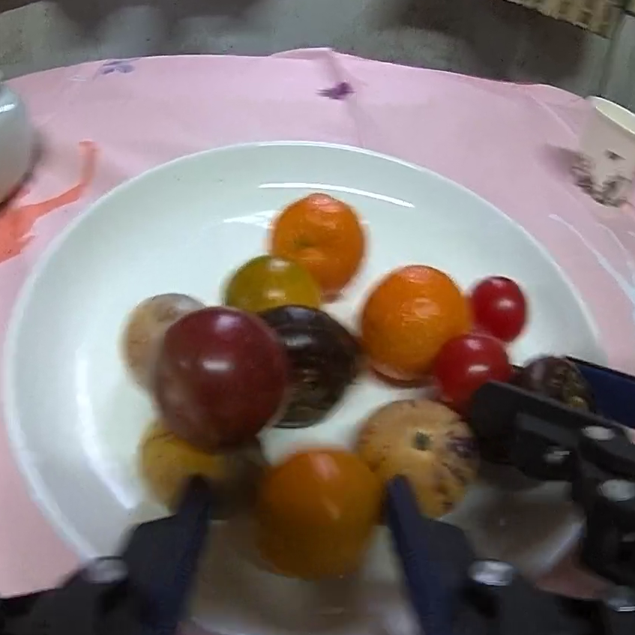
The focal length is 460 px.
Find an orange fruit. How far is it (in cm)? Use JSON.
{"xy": [414, 310], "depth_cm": 16.2}
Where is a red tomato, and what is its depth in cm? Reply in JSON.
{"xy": [468, 361], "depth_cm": 14.9}
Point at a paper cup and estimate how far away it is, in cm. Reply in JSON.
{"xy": [618, 145], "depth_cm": 25.5}
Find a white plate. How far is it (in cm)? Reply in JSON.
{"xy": [190, 220], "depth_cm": 23.0}
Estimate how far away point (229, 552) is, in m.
0.143
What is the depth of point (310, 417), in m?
0.163
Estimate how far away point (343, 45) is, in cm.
76.1
